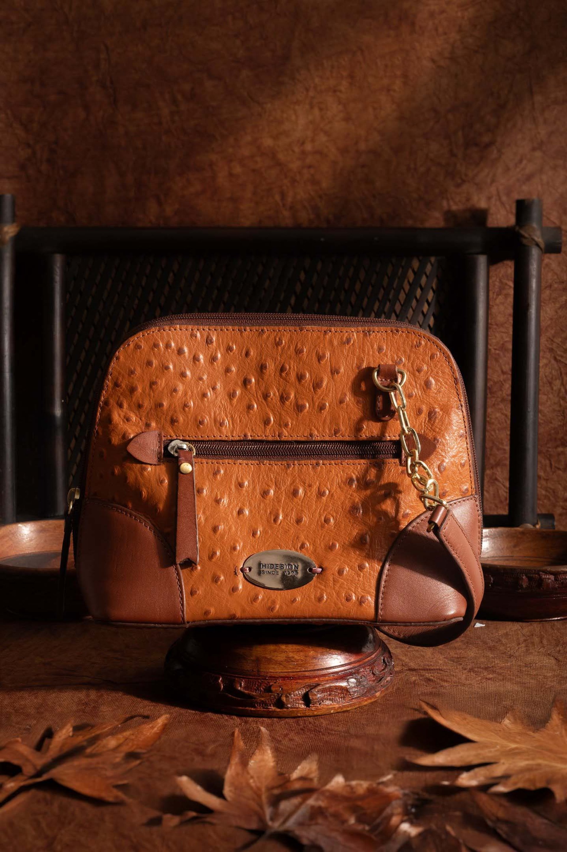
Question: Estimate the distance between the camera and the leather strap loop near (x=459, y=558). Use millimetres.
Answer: roughly 697 mm

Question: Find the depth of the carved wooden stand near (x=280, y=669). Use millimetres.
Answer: roughly 698 mm

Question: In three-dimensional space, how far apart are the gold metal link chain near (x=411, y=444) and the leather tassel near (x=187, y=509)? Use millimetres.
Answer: roughly 144 mm

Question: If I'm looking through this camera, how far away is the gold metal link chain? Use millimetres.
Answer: roughly 697 mm

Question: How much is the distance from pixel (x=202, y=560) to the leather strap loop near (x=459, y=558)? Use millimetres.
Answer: roughly 159 mm

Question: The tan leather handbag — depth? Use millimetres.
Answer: roughly 700 mm

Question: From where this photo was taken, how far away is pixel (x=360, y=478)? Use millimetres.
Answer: roughly 702 mm

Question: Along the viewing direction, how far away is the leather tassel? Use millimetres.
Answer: roughly 690 mm

